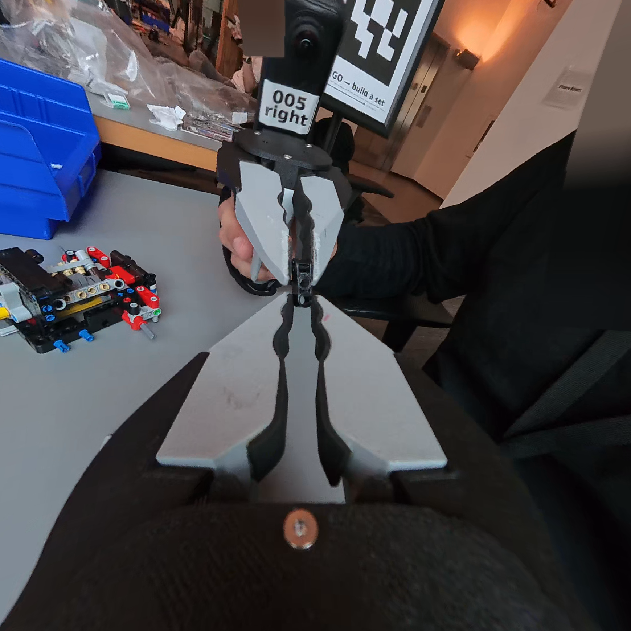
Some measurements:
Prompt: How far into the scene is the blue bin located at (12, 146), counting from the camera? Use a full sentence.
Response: From the look of it, the blue bin located at (12, 146) is 21.7 centimetres from the camera.

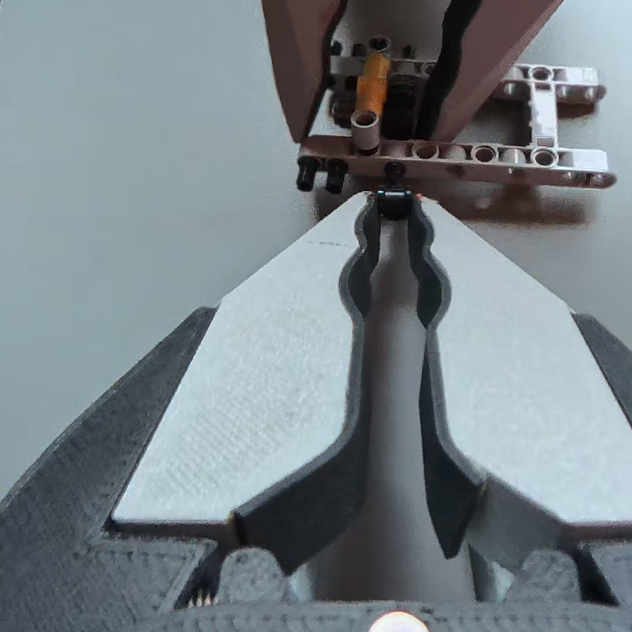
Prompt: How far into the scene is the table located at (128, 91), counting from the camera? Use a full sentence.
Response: From the look of it, the table located at (128, 91) is 20.1 centimetres from the camera.

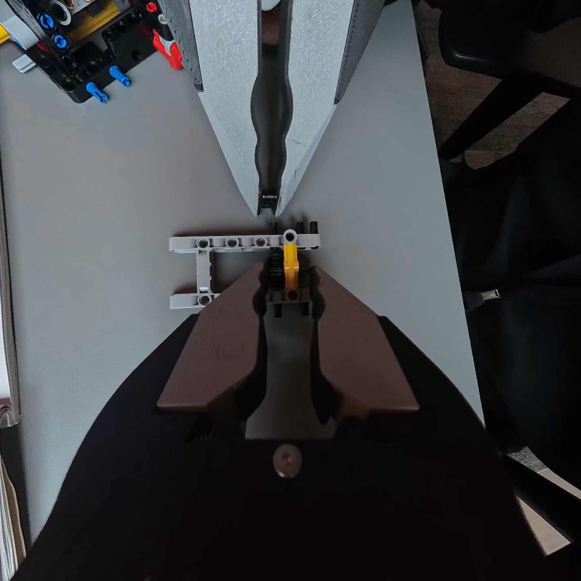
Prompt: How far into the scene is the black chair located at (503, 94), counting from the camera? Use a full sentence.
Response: From the look of it, the black chair located at (503, 94) is 33.8 centimetres from the camera.

